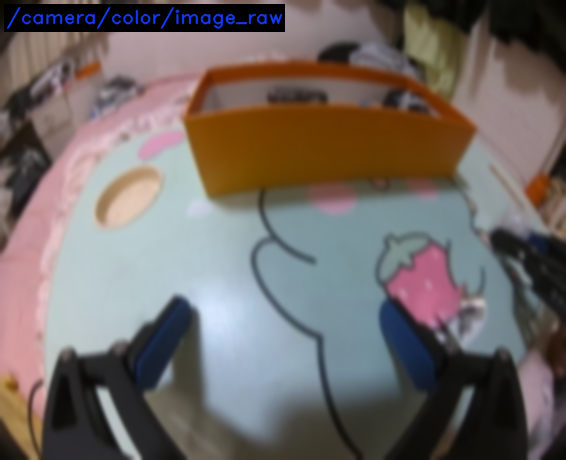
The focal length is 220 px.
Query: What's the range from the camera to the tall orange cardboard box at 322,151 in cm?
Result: 14.1 cm
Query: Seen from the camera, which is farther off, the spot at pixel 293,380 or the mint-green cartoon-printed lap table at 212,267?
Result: the mint-green cartoon-printed lap table at 212,267
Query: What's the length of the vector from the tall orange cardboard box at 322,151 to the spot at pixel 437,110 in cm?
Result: 16.3 cm
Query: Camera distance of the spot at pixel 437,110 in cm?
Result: 17.3 cm
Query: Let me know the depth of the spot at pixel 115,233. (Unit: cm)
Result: 14.1 cm
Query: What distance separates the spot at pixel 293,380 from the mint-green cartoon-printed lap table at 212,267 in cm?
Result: 7.7 cm
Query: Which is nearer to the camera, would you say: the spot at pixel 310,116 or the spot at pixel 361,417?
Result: the spot at pixel 361,417
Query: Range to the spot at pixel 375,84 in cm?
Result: 20.7 cm
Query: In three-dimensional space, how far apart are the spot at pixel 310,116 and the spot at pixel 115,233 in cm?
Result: 16.5 cm
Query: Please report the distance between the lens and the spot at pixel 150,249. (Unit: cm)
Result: 13.3 cm
